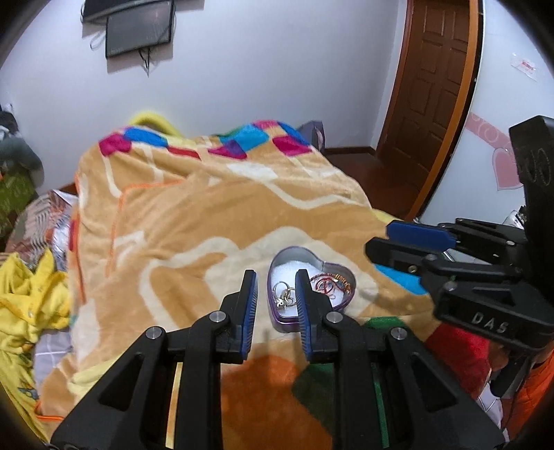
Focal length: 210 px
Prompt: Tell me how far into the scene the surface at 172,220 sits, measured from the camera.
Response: Approx. 290 millimeters.

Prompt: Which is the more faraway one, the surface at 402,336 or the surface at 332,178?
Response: The surface at 332,178.

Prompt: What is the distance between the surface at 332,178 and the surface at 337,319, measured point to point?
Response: Approx. 562 millimeters.

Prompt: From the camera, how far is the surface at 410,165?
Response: Approx. 1638 millimeters.

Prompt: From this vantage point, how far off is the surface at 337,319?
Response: Approx. 76 millimeters.

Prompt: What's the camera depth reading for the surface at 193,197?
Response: Approx. 312 millimeters.

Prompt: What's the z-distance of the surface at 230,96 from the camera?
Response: Approx. 1173 millimeters.

